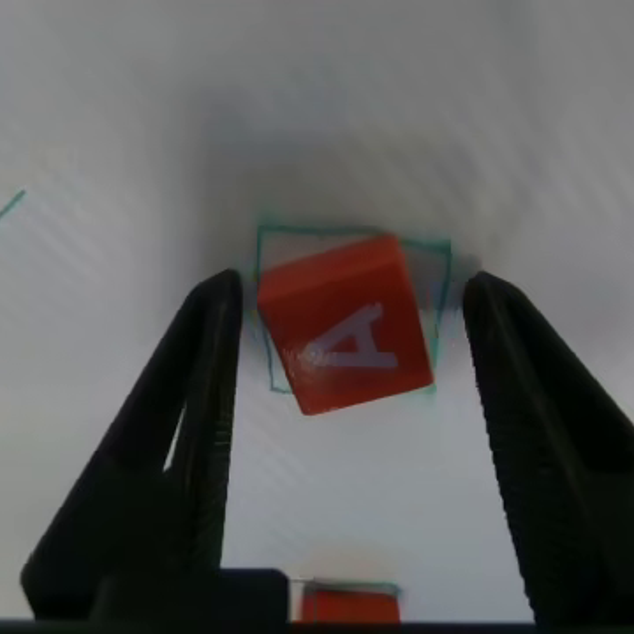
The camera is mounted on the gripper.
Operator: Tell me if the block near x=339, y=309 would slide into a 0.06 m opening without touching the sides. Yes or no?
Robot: yes
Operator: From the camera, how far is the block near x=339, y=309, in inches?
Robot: around 4.3 in
